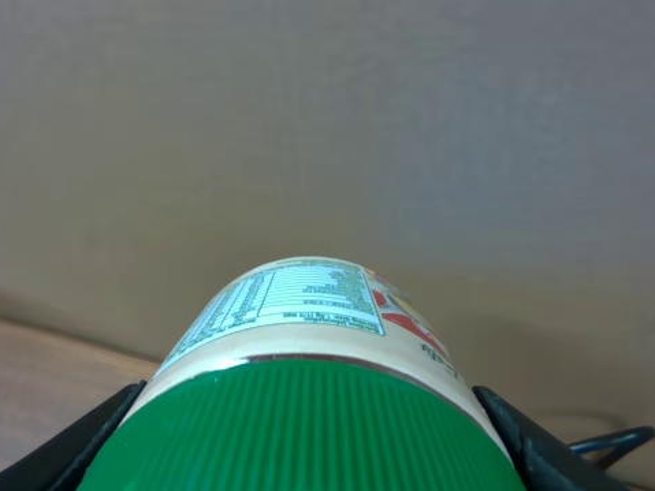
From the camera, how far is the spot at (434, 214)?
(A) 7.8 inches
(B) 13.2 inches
(A) 7.8 inches
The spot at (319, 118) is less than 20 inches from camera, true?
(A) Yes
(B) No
(A) Yes
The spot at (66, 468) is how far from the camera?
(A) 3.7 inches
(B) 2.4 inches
(B) 2.4 inches
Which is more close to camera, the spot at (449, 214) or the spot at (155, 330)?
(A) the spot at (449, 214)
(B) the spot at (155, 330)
(A) the spot at (449, 214)
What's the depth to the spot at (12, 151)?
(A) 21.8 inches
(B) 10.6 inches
(B) 10.6 inches
